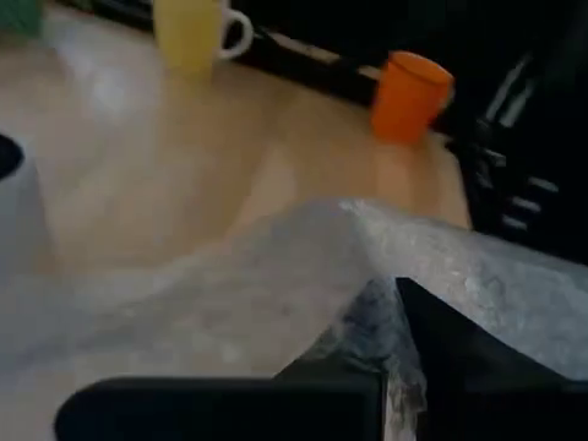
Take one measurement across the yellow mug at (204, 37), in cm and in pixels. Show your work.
True size ≈ 12.5 cm
Edges: (156, 37), (252, 37)
Size in pixels = 252 - 156 = 96 px
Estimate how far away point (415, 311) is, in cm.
8.2
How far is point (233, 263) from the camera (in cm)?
32.5
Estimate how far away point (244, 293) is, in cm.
30.7
